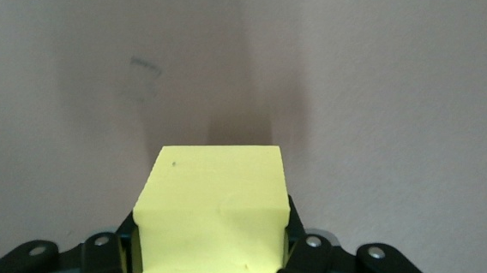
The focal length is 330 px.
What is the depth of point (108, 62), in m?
0.199
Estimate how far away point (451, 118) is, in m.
0.179
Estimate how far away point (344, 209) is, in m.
0.191
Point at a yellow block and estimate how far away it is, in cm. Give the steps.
Location: (211, 210)
Endpoints: (135, 222), (287, 222)
Span in the image = 287 - 135 = 152 px
True span ≈ 5.8 cm
Distance from the camera = focal length * true span / span in the image = 330 * 5.8 / 152 = 12.6 cm
